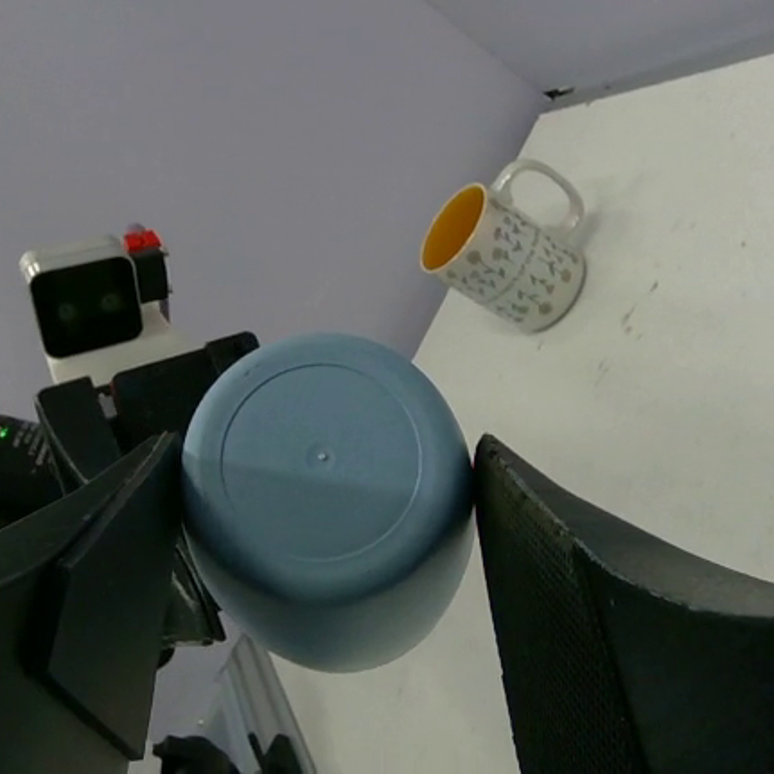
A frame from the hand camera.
Prompt: How wide is the light blue cup, for grasping purposes, in cm?
Response: 5.2 cm

